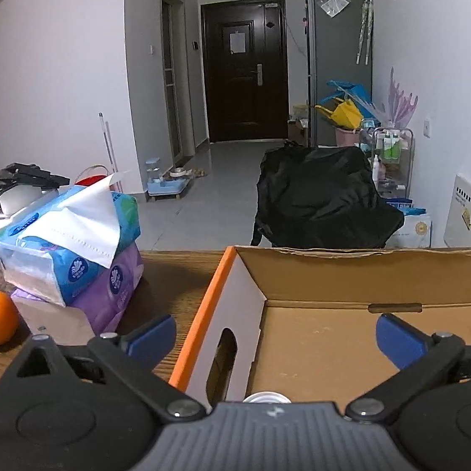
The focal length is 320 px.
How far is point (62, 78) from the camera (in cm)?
192.1
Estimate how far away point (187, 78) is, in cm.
332.4
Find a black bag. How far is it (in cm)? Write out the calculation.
Position in the image: (321, 198)
Edges: (257, 194), (385, 200)
Apparent size = sqrt((385 - 257)^2 + (200 - 194)^2) = 128 px
Physical size: about 50.8 cm
Depth = focal length * physical size / apparent size = 320 * 50.8 / 128 = 127.0 cm
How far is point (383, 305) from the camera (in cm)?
29.9
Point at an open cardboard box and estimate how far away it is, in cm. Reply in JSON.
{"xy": [363, 278], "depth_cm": 28.7}
